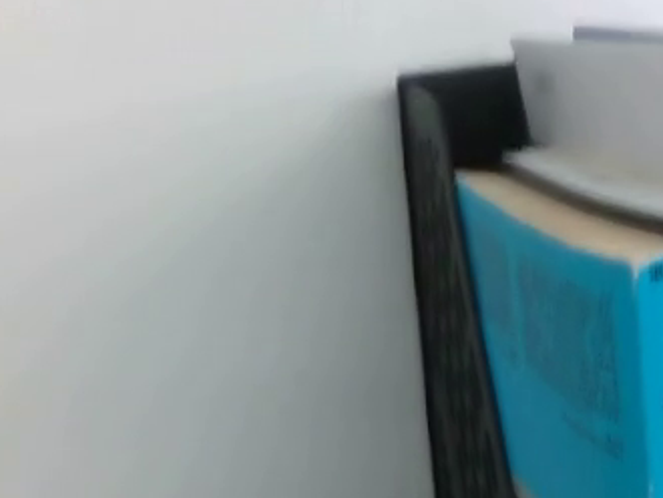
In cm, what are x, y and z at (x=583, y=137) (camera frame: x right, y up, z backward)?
(10.5, 4.7, -50.4)

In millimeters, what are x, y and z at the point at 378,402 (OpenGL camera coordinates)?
(26, -85, -672)

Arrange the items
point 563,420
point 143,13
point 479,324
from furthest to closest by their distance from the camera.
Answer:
point 143,13 > point 479,324 > point 563,420

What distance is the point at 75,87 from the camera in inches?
23.61

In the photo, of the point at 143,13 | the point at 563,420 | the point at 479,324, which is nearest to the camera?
the point at 563,420

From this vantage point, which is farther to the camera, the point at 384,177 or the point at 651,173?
the point at 384,177

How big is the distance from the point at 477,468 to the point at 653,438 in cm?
20.8

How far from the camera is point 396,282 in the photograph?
2.153 feet

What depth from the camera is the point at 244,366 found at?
0.652 meters

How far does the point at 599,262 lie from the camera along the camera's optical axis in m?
0.365

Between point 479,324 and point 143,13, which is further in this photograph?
point 143,13

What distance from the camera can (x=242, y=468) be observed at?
2.184 feet

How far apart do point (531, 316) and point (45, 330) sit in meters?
0.290

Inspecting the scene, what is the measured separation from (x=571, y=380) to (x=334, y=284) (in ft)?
0.848

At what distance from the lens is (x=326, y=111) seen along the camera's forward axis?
0.625 metres

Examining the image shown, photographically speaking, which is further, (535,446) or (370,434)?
(370,434)

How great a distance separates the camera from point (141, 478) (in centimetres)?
65.5

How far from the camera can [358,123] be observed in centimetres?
63.0

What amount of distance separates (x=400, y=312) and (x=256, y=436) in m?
0.103

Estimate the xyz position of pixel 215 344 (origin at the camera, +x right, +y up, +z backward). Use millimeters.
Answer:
(-61, -50, -646)

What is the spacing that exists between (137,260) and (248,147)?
8.0cm

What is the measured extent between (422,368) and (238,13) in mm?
216

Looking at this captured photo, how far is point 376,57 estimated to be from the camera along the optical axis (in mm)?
622
